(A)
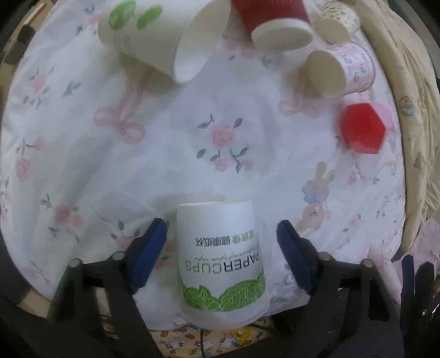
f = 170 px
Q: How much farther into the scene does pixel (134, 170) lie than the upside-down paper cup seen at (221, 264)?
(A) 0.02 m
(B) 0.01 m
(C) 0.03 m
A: C
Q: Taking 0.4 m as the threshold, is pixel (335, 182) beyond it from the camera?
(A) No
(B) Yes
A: A
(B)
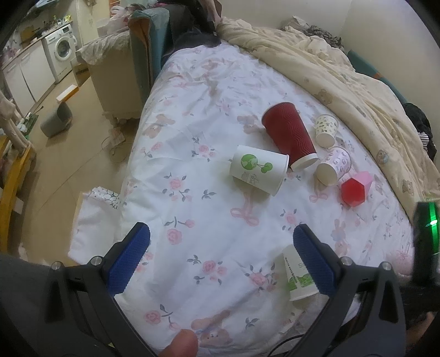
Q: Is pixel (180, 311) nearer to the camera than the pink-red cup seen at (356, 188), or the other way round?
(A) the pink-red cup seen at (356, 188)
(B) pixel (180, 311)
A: B
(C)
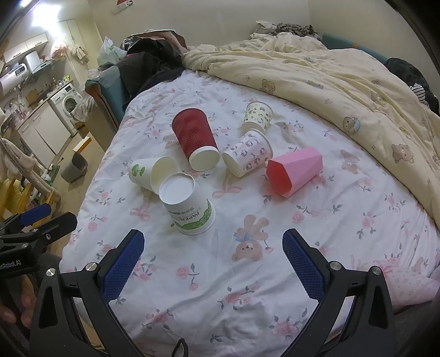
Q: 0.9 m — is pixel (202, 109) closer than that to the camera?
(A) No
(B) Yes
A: B
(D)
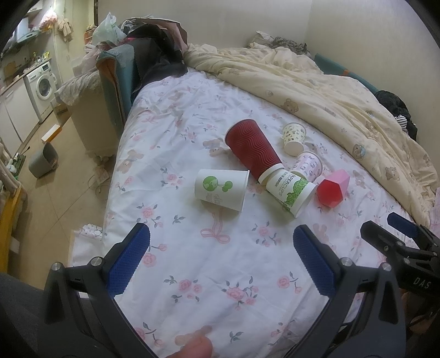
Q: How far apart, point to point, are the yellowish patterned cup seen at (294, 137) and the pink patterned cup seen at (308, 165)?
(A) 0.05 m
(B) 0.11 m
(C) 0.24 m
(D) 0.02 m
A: B
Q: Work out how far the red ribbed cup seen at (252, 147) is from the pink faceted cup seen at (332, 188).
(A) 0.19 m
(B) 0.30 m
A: A
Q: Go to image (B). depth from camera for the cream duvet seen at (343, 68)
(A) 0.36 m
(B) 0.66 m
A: B
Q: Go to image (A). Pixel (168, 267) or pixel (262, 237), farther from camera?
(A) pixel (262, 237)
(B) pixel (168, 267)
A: A
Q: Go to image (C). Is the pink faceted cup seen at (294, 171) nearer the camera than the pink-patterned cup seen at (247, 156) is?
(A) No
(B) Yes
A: B
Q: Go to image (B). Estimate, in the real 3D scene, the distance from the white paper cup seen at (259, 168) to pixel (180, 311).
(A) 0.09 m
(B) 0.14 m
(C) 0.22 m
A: C
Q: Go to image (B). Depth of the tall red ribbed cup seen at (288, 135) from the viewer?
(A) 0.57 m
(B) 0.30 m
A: B
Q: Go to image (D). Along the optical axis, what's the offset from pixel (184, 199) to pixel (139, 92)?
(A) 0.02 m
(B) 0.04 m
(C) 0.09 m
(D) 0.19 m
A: D
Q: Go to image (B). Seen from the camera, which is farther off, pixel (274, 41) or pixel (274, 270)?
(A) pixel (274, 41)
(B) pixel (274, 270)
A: A
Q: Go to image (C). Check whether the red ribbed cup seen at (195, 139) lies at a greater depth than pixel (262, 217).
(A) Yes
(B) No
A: A
